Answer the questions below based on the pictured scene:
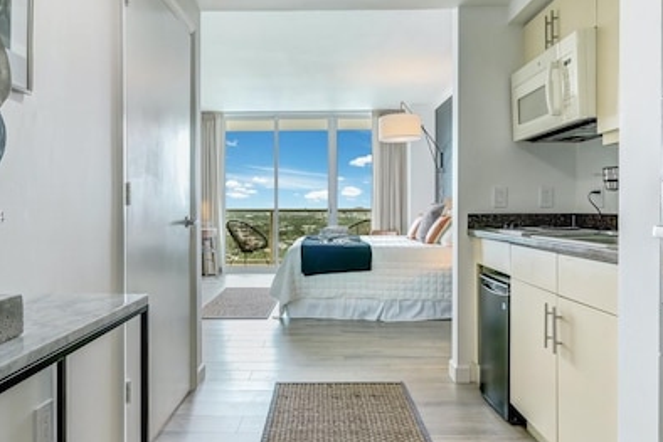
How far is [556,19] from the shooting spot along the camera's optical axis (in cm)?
264

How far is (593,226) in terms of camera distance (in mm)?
2918

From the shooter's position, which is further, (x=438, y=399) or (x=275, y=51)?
(x=275, y=51)

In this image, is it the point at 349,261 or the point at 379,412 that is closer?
the point at 379,412

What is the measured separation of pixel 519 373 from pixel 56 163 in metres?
2.10

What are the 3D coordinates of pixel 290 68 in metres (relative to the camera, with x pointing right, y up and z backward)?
(-0.45, 1.67, -5.62)

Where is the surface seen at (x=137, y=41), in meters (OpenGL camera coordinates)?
(-0.80, 0.74, -2.10)

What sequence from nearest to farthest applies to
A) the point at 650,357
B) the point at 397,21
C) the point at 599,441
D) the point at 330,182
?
the point at 650,357 < the point at 599,441 < the point at 397,21 < the point at 330,182

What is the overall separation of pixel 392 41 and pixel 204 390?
3.40 m

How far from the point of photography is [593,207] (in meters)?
2.95

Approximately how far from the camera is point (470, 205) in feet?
10.1

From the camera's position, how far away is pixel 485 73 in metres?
3.09

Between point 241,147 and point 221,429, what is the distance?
6484mm

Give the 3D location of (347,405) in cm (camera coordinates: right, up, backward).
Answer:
(8, -97, -272)

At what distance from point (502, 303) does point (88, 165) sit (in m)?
1.99

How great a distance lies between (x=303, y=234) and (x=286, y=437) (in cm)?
612

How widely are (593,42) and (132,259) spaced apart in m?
2.12

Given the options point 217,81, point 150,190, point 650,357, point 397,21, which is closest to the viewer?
point 650,357

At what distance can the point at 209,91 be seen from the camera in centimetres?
668

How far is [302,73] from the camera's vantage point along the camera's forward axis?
584 cm

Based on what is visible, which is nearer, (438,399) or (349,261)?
(438,399)

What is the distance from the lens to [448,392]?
2933 millimetres

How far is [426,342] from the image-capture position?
400 cm
